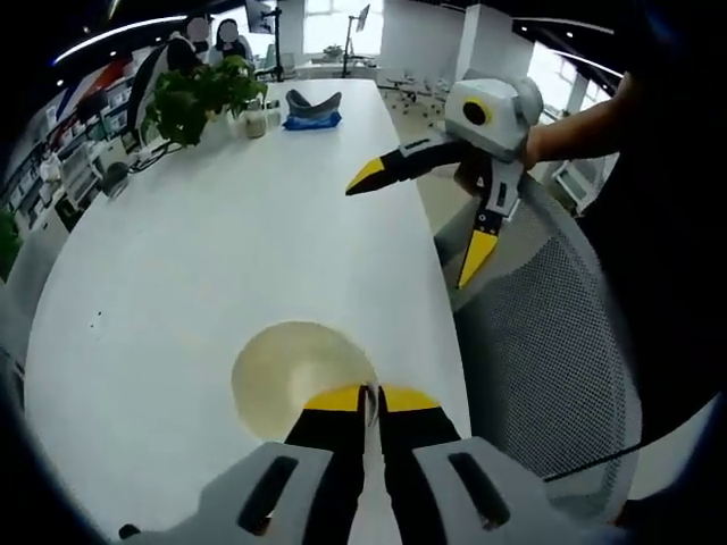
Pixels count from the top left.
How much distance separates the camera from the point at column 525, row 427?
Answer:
7.1 in.
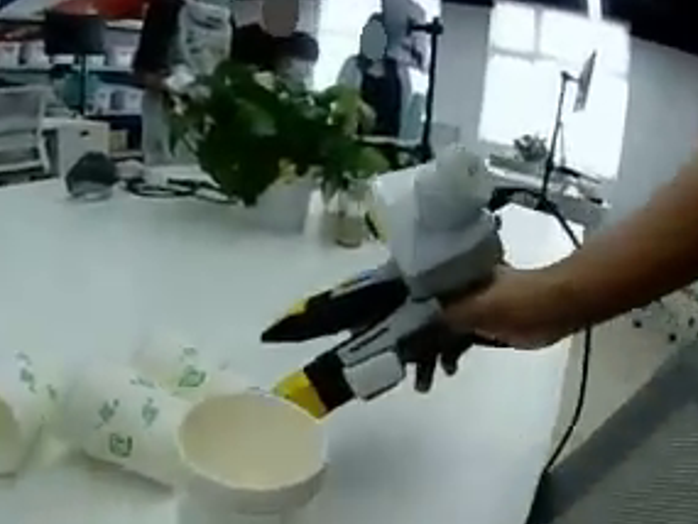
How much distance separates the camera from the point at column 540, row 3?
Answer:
200.1 in.
